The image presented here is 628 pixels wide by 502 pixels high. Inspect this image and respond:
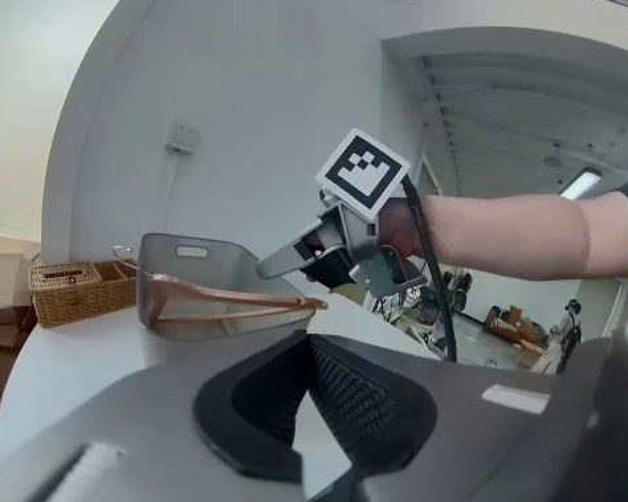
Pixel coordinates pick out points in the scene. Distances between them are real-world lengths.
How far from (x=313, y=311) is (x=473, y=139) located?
298.7 cm

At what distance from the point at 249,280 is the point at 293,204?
1.725ft

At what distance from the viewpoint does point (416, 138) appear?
1.733m

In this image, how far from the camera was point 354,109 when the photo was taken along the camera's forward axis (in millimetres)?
972

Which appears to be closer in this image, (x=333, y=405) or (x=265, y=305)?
(x=333, y=405)

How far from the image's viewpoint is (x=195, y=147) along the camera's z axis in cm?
54.3

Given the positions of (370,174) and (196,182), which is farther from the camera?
(196,182)

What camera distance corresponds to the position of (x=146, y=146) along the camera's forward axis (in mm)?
435

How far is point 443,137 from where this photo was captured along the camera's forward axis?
2074 mm

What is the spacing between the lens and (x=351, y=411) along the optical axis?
2.80 inches

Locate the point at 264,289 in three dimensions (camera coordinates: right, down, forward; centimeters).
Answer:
(-11.4, 9.0, 45.0)

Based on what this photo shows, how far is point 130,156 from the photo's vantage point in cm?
41.4

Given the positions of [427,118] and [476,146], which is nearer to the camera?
[427,118]

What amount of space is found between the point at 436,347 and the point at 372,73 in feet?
9.219

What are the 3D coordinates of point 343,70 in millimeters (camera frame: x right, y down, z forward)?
(166, -943, 815)

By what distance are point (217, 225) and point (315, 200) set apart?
1.704 feet

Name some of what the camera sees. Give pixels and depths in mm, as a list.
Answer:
- container (192, 257): 481 mm

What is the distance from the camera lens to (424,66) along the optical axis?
1.182 m
